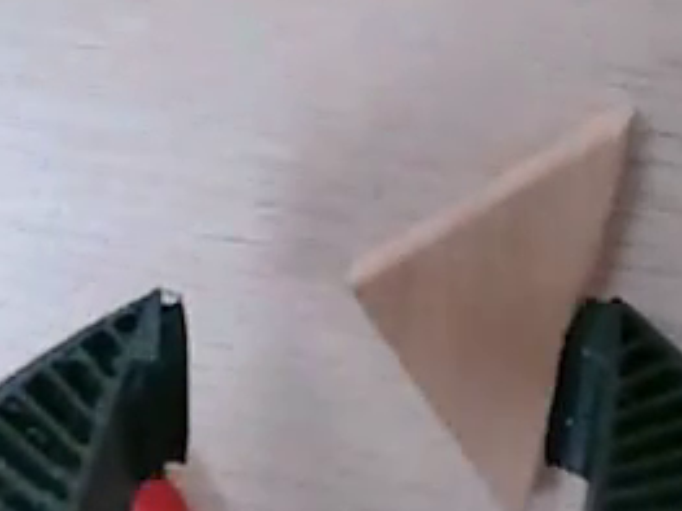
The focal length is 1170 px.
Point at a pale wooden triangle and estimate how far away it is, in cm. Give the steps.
Location: (473, 294)
Endpoints: (370, 253), (571, 312)
Apparent size = sqrt((571 - 370)^2 + (312 - 253)^2) = 209 px
Physical size ≈ 2.4 cm
Distance = focal length * physical size / apparent size = 1170 * 2.4 / 209 = 13.4 cm
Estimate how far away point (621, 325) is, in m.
0.123
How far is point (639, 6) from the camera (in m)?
0.126
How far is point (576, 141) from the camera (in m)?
0.130
